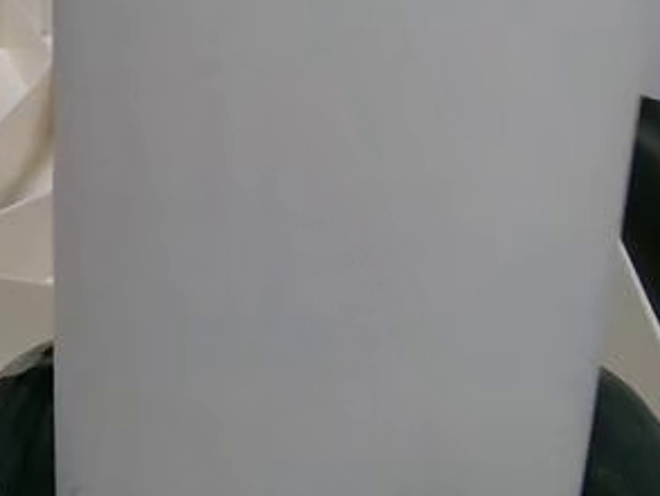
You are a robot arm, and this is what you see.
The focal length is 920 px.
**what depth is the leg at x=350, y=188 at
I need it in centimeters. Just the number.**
5.4

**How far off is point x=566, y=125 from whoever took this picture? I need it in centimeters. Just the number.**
5.9

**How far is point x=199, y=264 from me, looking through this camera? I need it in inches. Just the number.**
2.2

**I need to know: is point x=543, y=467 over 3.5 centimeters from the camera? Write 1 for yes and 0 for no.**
1

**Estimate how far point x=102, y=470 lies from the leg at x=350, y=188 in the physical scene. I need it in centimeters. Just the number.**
2.4

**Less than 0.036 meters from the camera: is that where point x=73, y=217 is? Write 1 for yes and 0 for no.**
0

